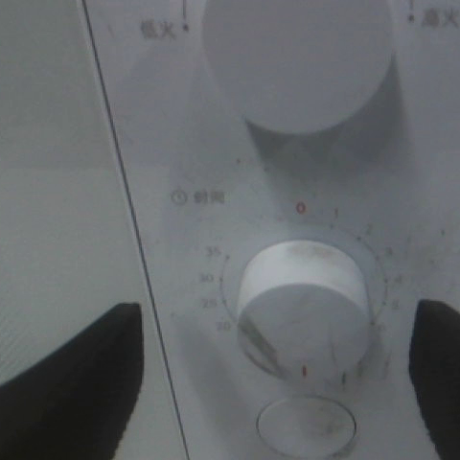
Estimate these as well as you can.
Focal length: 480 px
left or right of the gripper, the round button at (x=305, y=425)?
Right, as far as I can tell.
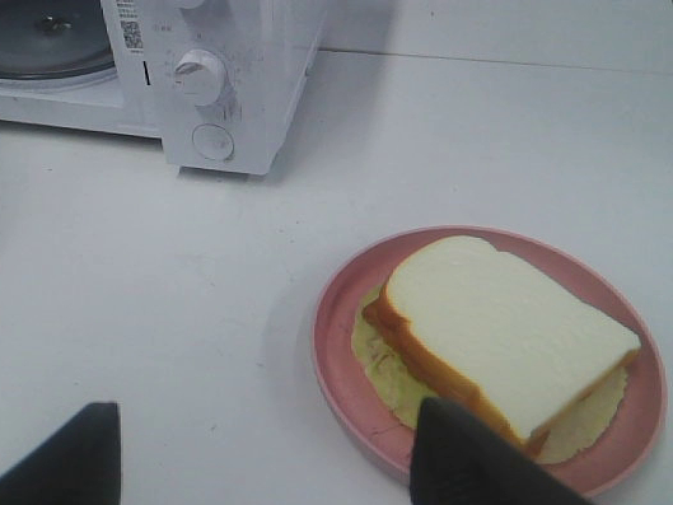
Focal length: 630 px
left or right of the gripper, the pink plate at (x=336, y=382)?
Right, as far as I can tell.
